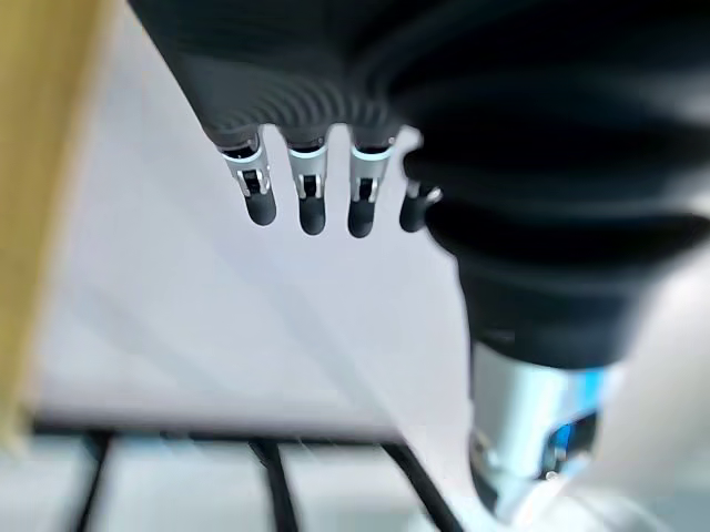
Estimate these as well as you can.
(1) does the camera sit more than 10 cm from pixel (310, 198)
True or false?
Solution: true
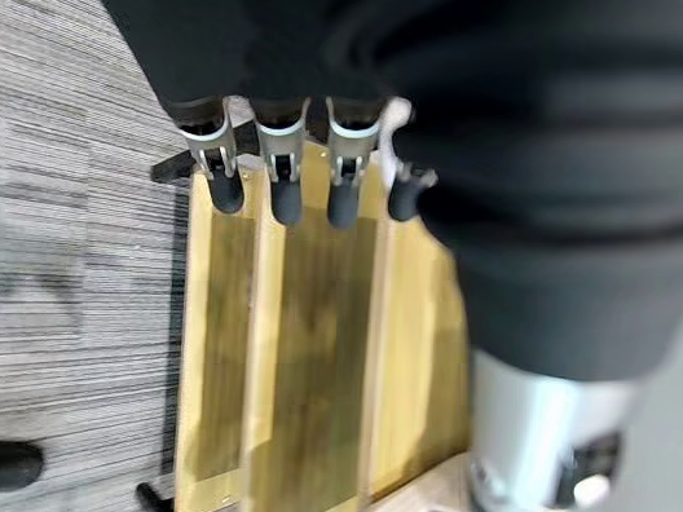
(2) does the camera sit more than 28 cm from pixel (221, 215)
True or false?
Solution: true
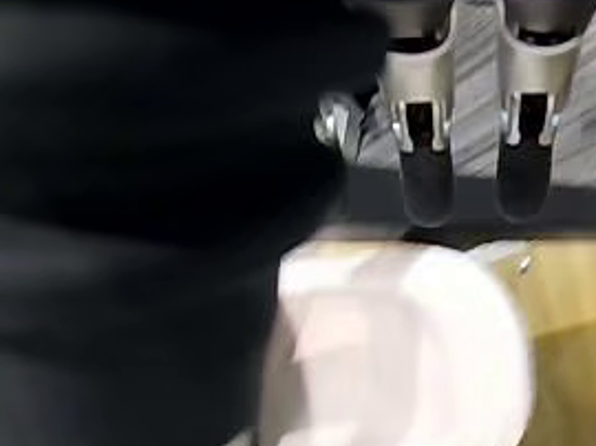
(3) does the camera sit more than 2 cm from pixel (20, 190)
True or false?
Solution: true
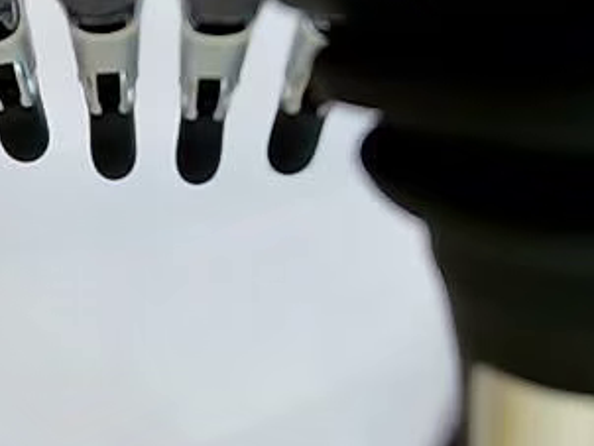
(4) does the camera sit more than 4.8 cm from pixel (323, 22)
True or false?
Solution: true
